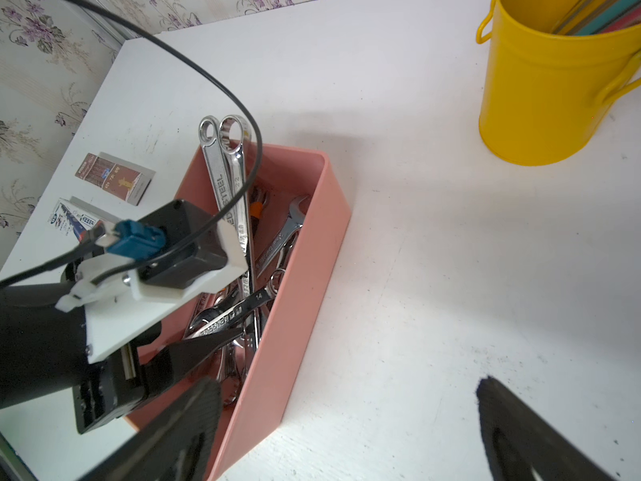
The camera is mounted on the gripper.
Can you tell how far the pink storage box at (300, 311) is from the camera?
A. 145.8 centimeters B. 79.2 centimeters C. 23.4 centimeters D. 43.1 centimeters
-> C. 23.4 centimeters
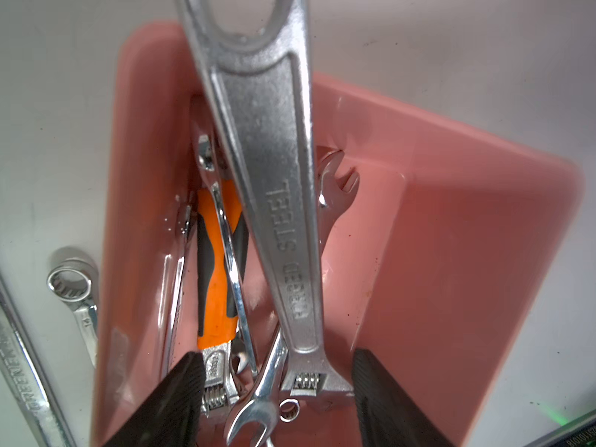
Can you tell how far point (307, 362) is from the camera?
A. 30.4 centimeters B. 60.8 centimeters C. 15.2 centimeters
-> C. 15.2 centimeters
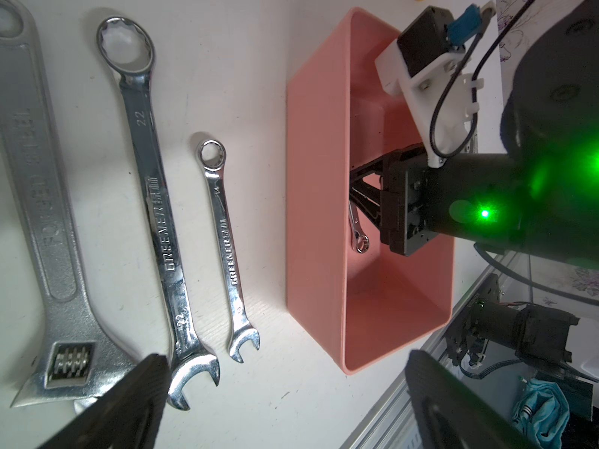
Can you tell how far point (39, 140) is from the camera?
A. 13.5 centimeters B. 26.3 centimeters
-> A. 13.5 centimeters
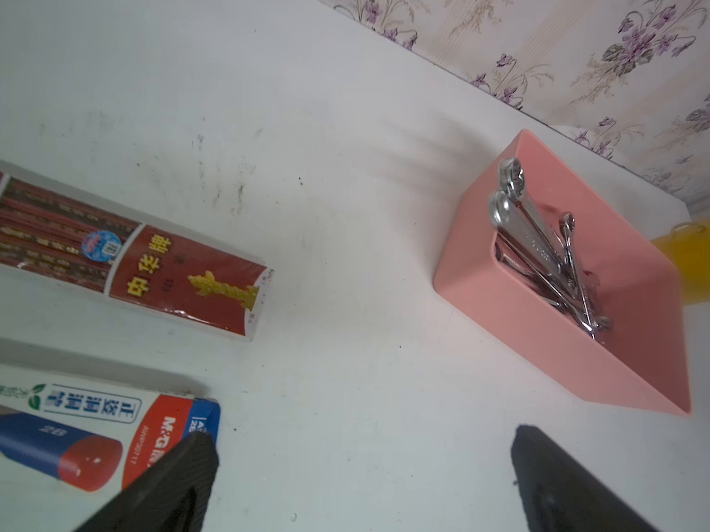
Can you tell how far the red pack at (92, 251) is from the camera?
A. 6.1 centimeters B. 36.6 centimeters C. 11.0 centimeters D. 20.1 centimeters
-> D. 20.1 centimeters
